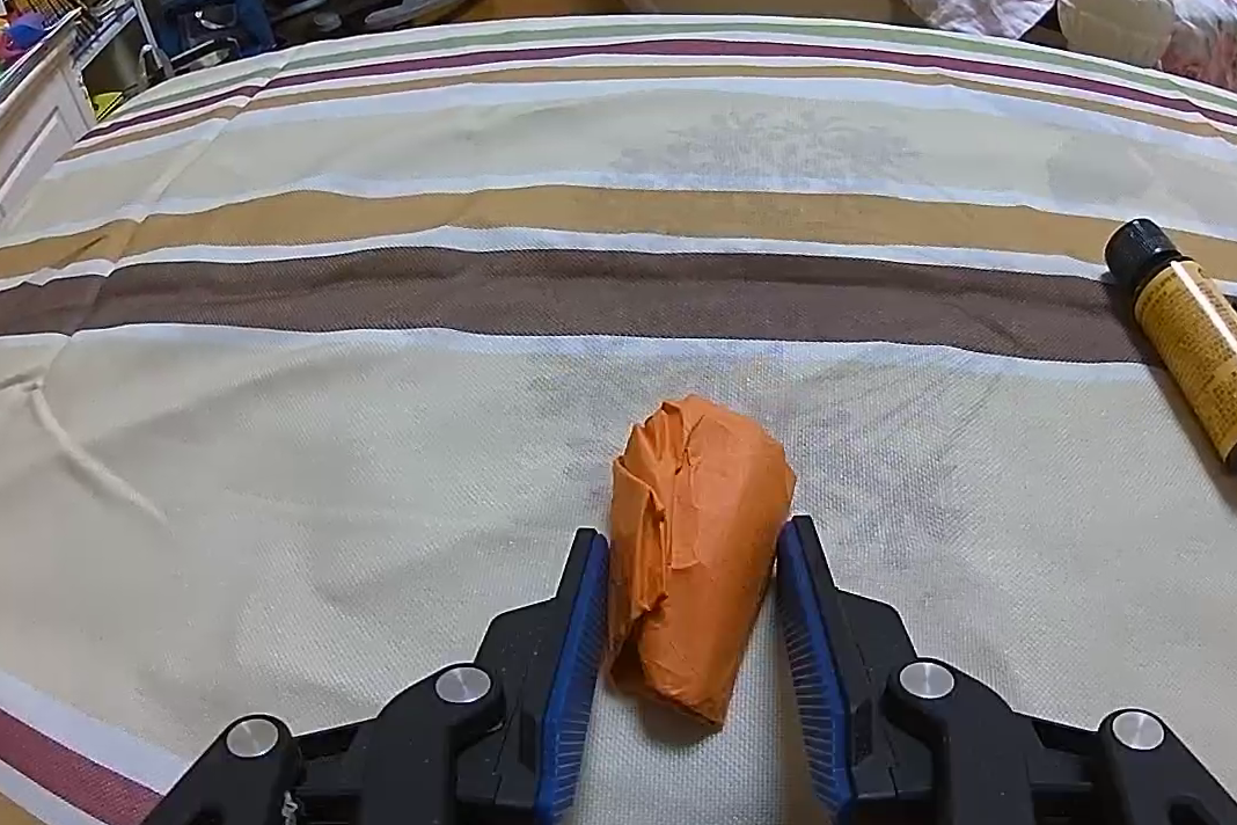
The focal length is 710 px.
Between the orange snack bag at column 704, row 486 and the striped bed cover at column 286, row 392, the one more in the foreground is the orange snack bag.
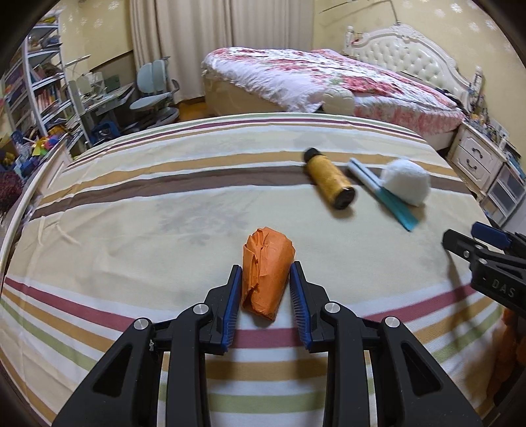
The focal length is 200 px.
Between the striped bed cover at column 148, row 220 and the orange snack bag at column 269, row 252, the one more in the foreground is the orange snack bag.
